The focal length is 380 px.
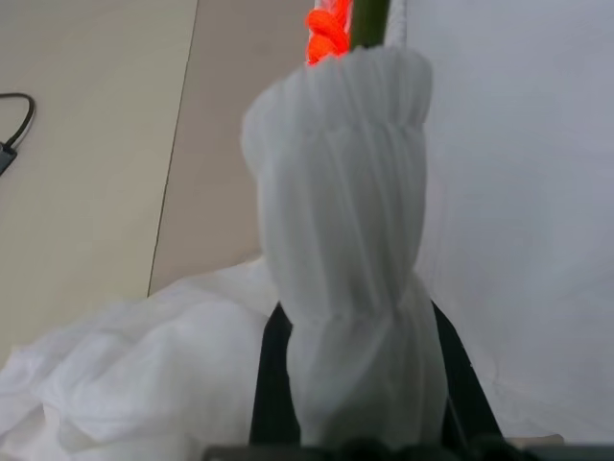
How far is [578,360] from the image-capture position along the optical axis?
159mm

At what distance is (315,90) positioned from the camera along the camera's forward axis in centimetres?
5.8

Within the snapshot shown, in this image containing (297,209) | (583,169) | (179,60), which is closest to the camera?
(297,209)

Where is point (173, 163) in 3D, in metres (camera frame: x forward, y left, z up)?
(0.293, 0.105, 0.053)

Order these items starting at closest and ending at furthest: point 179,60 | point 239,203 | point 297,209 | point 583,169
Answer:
point 297,209 → point 583,169 → point 239,203 → point 179,60

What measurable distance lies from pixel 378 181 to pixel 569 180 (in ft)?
0.56

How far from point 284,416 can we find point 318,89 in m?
0.05

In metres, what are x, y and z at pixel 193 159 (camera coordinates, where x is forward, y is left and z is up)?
(0.286, 0.087, 0.055)

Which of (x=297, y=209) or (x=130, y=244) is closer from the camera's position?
(x=297, y=209)

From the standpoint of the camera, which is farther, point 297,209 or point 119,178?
point 119,178

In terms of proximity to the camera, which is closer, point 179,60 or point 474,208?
point 474,208

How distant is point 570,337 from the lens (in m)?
0.16

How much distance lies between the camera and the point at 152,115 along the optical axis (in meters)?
0.32

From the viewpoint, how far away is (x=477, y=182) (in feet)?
0.65

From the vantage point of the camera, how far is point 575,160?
183mm

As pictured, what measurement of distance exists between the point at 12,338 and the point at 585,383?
0.37 m

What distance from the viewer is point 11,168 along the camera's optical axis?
1.233ft

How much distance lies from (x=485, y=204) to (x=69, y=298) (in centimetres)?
29.0

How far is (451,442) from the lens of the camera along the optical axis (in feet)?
0.20

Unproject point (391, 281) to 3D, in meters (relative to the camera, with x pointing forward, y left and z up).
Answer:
(0.061, -0.014, -0.008)

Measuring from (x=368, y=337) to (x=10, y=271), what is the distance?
369mm

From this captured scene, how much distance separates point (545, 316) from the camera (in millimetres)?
168

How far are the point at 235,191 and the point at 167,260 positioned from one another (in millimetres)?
67
